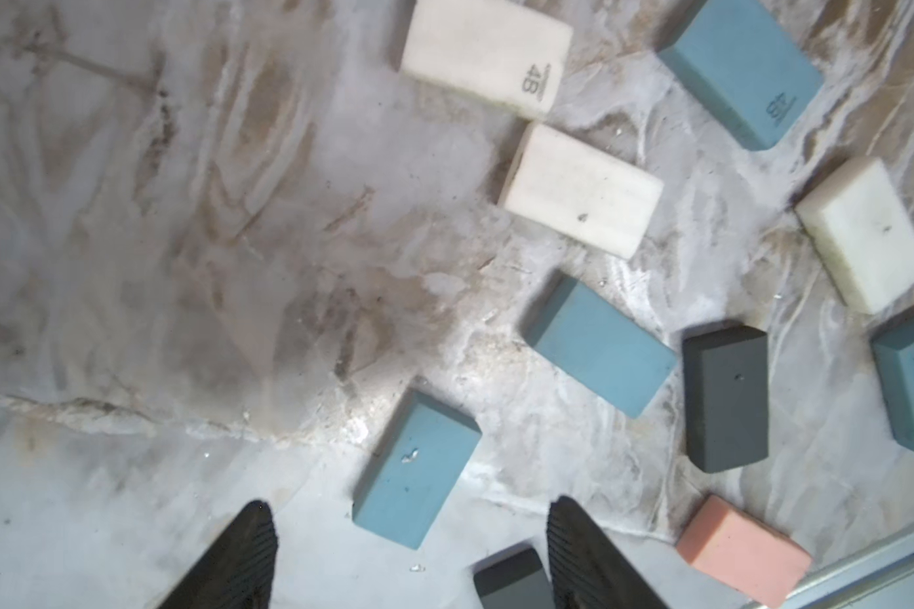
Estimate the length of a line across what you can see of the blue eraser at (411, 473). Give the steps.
True size ≈ 4.6 cm
Edges: (379, 535), (448, 405)
Apparent size = sqrt((448 - 379)^2 + (535 - 405)^2) = 147 px
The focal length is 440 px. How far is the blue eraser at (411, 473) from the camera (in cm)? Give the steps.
Distance from the camera = focal length * true size / apparent size = 440 * 4.6 / 147 = 13.8 cm
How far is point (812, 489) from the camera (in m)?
0.17
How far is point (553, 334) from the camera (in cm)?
13.6
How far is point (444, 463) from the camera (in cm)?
14.1
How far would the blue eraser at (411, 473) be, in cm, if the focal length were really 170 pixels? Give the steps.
Distance from the camera = focal length * true size / apparent size = 170 * 4.6 / 147 = 5.3 cm
